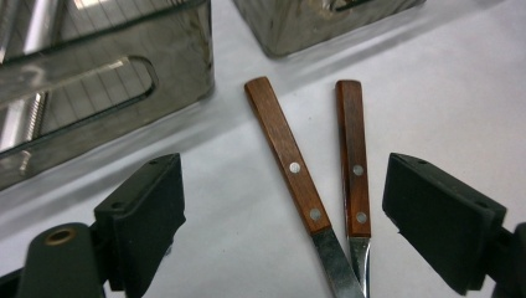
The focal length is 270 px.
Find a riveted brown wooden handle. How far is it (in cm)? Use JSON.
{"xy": [266, 107], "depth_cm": 16.0}
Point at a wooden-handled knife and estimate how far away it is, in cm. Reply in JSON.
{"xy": [343, 279], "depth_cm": 13.8}
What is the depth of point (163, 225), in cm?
7.8
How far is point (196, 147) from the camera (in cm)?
15.7
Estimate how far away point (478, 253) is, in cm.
6.4
